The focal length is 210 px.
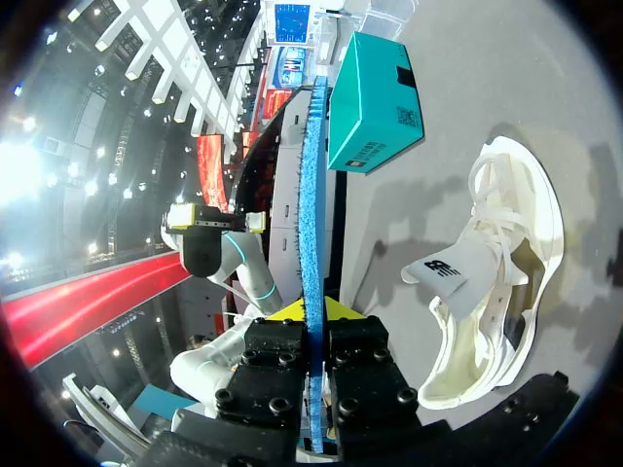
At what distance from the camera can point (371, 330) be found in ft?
0.259

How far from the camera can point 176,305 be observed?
514.5cm

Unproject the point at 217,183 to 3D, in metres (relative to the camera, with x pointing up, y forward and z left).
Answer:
(1.315, 5.978, 3.059)

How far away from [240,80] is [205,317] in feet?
28.225

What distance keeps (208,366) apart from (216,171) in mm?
6601

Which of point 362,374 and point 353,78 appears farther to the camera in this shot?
point 353,78

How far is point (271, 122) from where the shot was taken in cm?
253.5

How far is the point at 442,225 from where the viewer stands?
306mm

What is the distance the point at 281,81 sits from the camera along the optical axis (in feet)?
19.459

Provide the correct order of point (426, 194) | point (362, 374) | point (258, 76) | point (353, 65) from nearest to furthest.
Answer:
point (362, 374) < point (426, 194) < point (353, 65) < point (258, 76)

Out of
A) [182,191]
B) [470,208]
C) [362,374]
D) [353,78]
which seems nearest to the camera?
[362,374]

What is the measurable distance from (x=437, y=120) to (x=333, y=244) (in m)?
2.363

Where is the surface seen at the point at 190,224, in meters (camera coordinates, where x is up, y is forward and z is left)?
(0.000, 0.186, 0.127)

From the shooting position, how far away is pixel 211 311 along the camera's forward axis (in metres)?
5.840

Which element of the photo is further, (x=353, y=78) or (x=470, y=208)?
(x=353, y=78)

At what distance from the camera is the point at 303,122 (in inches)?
100.51

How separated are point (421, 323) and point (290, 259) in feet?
7.612

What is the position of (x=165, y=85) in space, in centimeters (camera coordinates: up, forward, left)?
(404.9, 376.3, 428.4)

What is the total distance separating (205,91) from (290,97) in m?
5.400

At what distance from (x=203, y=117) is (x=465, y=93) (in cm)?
777.7

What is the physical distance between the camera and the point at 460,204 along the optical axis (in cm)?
25.8

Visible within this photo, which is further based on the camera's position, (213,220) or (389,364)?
(213,220)

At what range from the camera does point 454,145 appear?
0.868 feet
